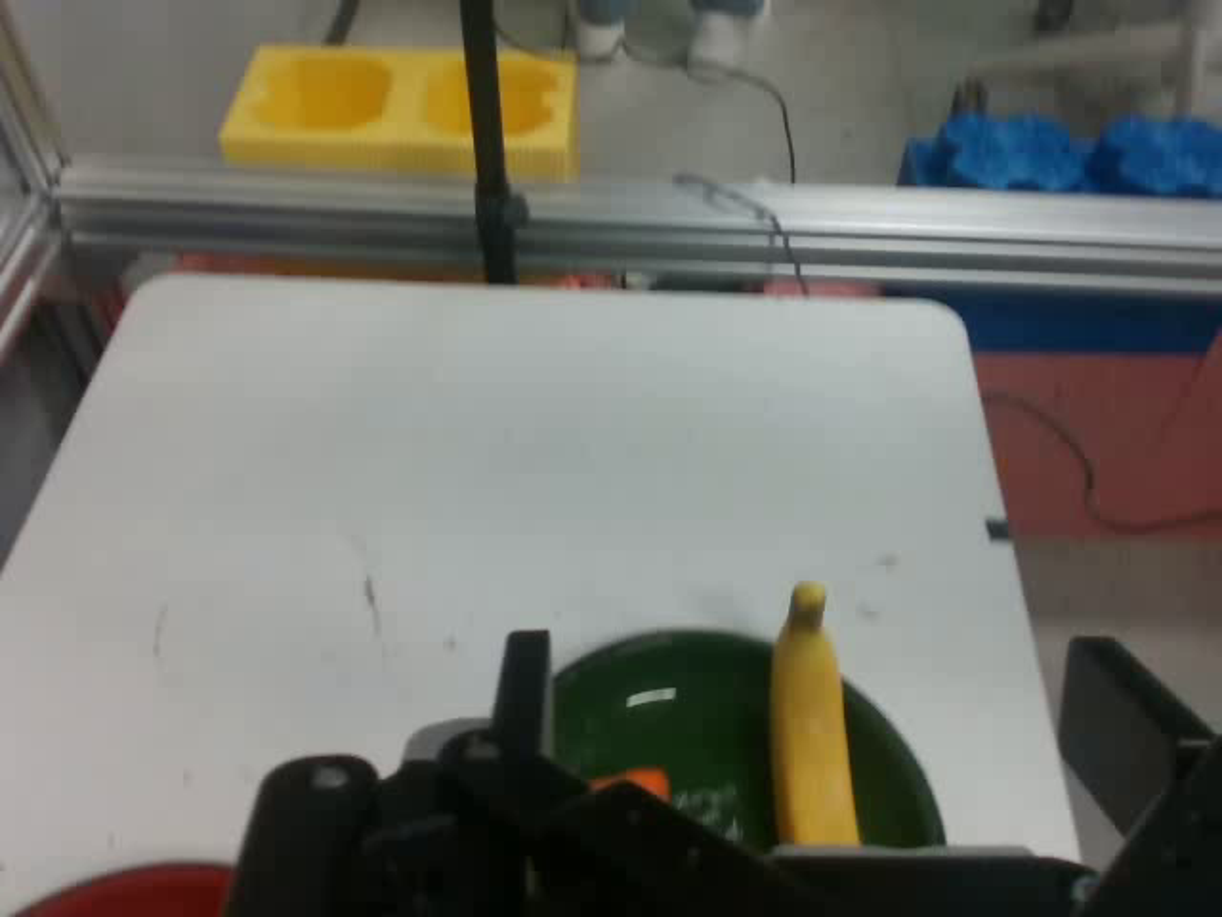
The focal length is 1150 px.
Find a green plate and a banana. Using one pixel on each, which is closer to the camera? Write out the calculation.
Green plate: at (673, 702), depth: about 60.9 cm
Banana: at (812, 782), depth: about 53.9 cm
Comparison: 53.9 < 60.9
Closer to the camera: banana
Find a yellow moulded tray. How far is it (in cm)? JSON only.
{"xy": [375, 109], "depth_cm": 140.7}
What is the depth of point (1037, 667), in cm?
63.1
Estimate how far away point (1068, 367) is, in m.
1.32
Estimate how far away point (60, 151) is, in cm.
90.7
